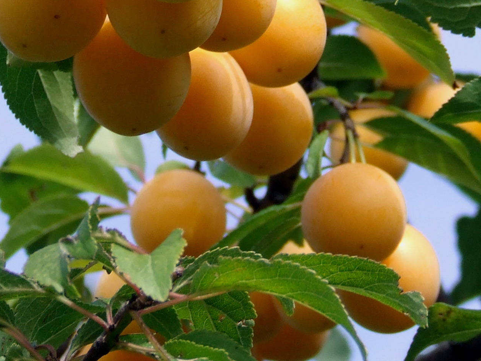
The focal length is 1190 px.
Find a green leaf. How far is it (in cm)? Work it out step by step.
Position in the image: (269, 283)
Edge pixels: (185, 272), (341, 304)
Span in pixels = sqrt((341 - 185)^2 + (304 - 272)^2) = 159 px
Physical span: about 4.0 cm
Depth = focal length * physical span / span in pixels = 1190 * 4.0 / 159 = 29.9 cm
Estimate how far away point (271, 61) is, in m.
0.362
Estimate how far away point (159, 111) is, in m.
0.328
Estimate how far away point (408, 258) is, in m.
0.426
